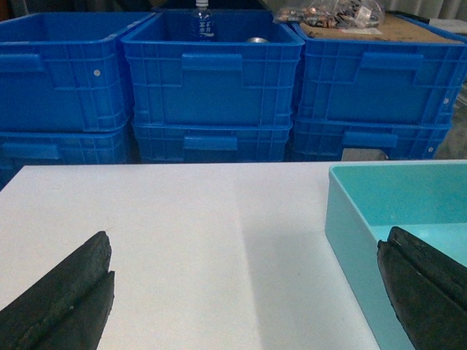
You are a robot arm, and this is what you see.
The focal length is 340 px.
> What is the depth gap between the gripper fingertips and the blue box at column 352, row 218, along the approach direction only (inches)? Round it. Number only.
8
> How far left or right should I steer the arm to line up with the blue box at column 352, row 218 (inches)? Round it. Number only. Positive means right.
5
